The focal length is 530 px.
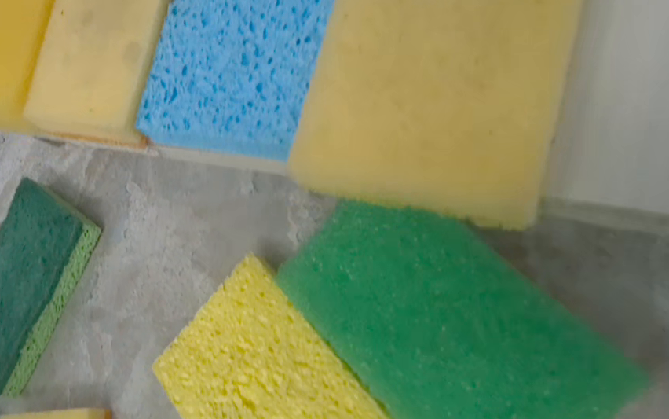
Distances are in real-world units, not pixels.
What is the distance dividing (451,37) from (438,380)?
0.372 feet

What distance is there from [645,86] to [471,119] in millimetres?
44

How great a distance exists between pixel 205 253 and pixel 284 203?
50 millimetres

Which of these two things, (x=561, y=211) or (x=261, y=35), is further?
(x=261, y=35)

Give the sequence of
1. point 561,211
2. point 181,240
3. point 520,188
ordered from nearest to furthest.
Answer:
point 520,188, point 561,211, point 181,240

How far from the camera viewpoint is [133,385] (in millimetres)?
268

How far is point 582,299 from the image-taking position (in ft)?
0.720

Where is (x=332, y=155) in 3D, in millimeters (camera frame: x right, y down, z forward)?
(-3, -15, 169)

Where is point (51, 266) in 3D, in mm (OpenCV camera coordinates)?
(-169, 32, 285)

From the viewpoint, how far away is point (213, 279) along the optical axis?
0.270 m

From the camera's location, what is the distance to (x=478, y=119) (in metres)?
0.156

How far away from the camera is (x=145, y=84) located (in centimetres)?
20.8

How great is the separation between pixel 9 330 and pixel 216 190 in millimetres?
153

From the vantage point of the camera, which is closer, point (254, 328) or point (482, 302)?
point (482, 302)

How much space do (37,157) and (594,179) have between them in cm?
33.2

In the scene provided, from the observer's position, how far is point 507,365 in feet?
0.661

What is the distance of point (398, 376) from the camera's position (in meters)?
0.212

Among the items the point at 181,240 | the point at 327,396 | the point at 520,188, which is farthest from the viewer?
the point at 181,240

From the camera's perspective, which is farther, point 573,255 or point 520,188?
point 573,255

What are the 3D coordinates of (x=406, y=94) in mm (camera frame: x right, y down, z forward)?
(18, -31, 165)

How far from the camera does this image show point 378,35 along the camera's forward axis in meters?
0.173

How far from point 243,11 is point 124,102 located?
0.189 feet

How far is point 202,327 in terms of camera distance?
248mm
